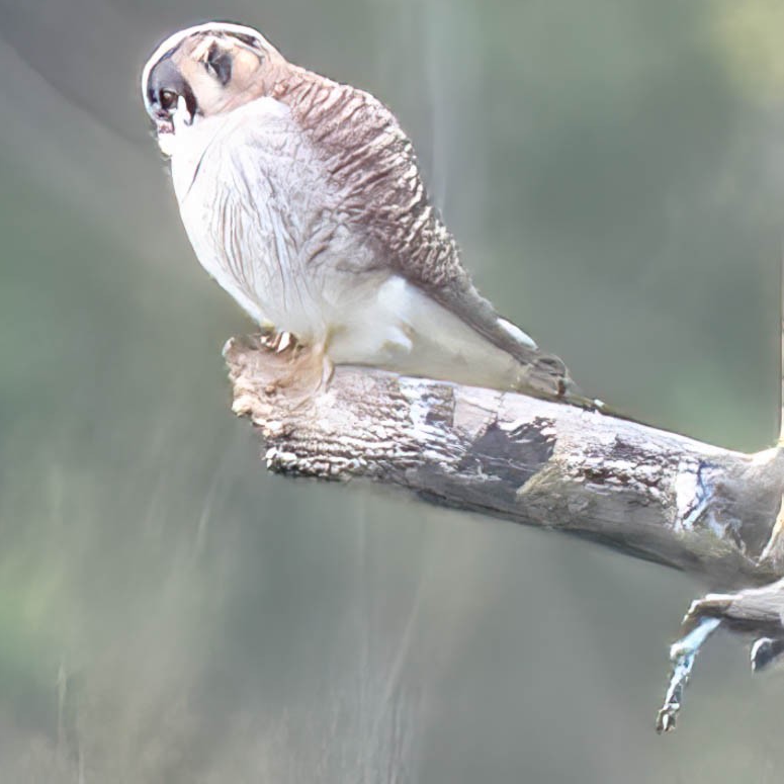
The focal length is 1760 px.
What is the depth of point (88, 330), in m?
0.71
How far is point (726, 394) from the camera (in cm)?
65.7
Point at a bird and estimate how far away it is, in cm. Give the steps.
Location: (326, 220)
Edge pixels: (156, 50), (590, 405)
Size in the image = √((590 − 156)² + (405 − 50)²) = 561 px
True size ≈ 21.0 cm
Distance = focal length × true size ÷ size in the image = 1760 × 21.0 ÷ 561 = 65.9 cm
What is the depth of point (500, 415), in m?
0.65
